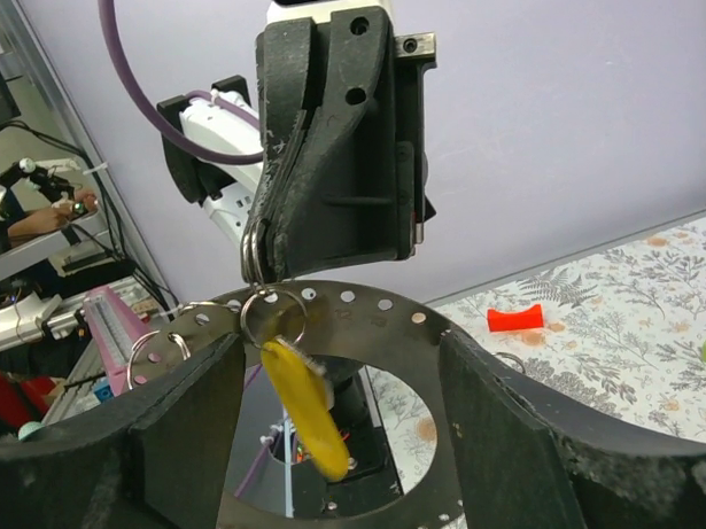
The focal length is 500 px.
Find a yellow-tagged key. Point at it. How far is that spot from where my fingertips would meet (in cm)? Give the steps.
Where the fingertips would meet: pixel (340, 342), depth ≈ 14.9 cm
Yellow-tagged key: pixel (305, 407), depth ≈ 14.4 cm
Ahead = object depth − fingertip depth = 14.4 − 14.9 = -0.5 cm
Right of the fingertips ≈ -1.0 cm
Down from the fingertips ≈ 1.9 cm
Distance = √(ahead² + right² + down²) = √((-0.5)² + (-1.0)² + 1.9²) = 2.2 cm
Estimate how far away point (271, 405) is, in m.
0.726
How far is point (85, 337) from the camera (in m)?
1.302
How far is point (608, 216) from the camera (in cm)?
91.3
